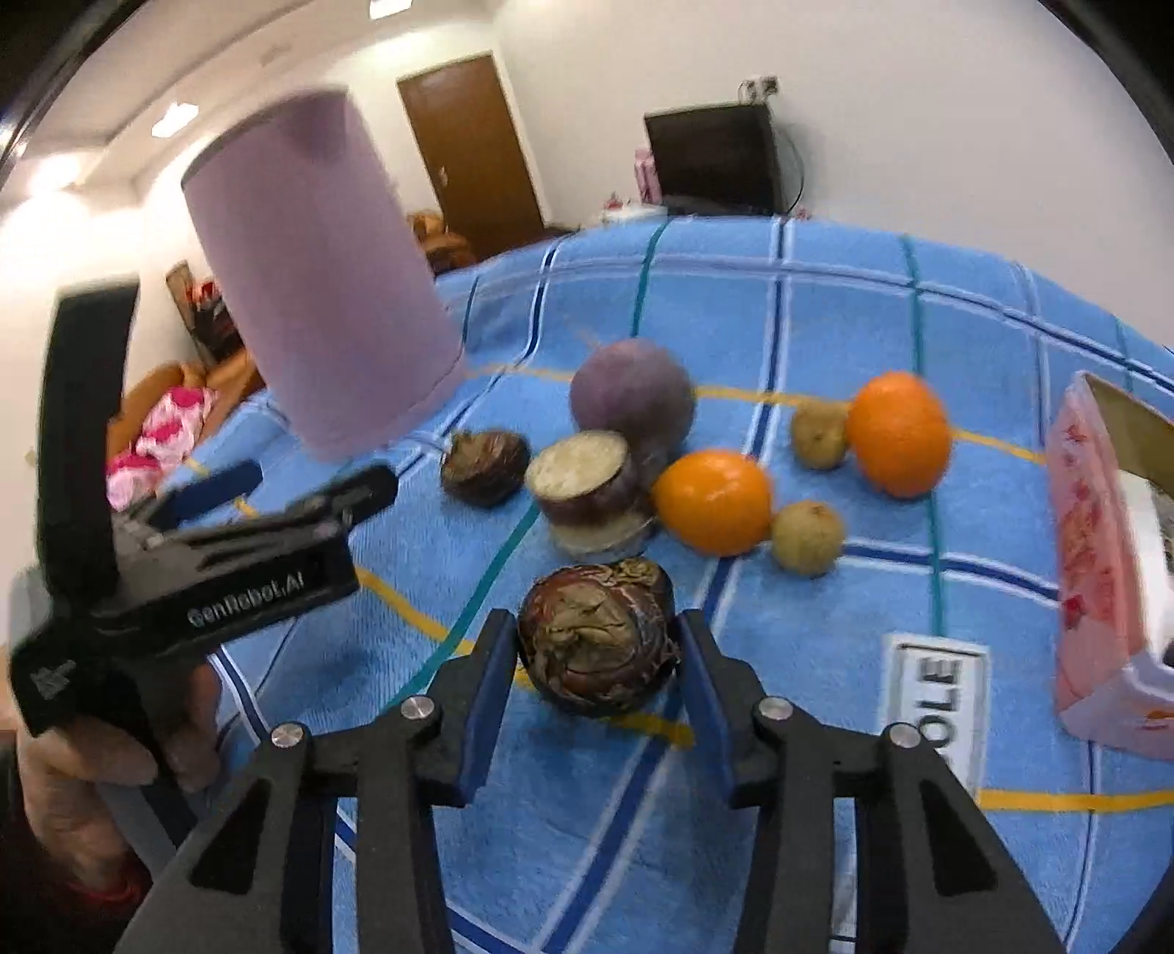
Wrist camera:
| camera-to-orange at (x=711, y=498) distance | 5.5 in |
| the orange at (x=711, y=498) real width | 1.6 in |
